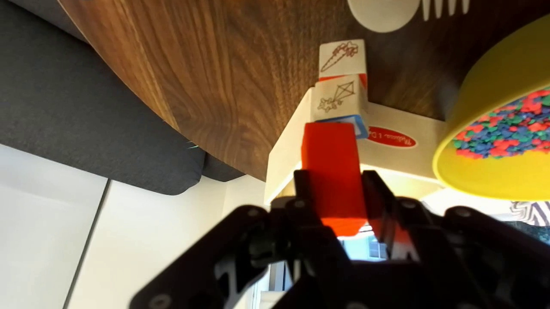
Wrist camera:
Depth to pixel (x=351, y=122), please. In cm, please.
Close to 19.2 cm.
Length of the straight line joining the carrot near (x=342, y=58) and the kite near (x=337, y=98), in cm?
That's roughly 3.1 cm.
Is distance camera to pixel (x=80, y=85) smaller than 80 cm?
no
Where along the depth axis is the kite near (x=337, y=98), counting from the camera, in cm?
19.3 cm.
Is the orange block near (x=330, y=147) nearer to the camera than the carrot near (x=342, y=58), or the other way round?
The orange block, I think.
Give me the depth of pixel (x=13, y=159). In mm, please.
1180 mm from the camera.
